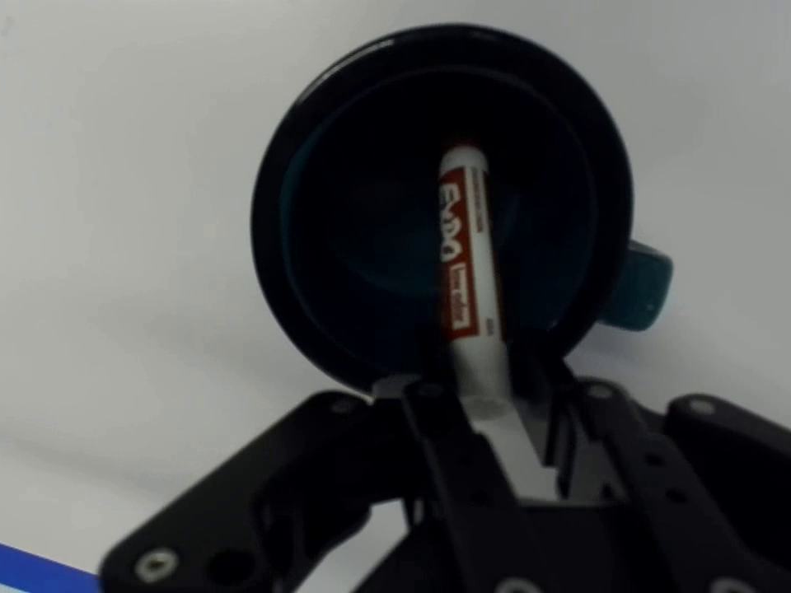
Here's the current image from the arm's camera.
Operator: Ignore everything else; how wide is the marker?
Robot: 0.6 inches wide.
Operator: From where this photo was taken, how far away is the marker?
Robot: I'd say 6.8 inches.
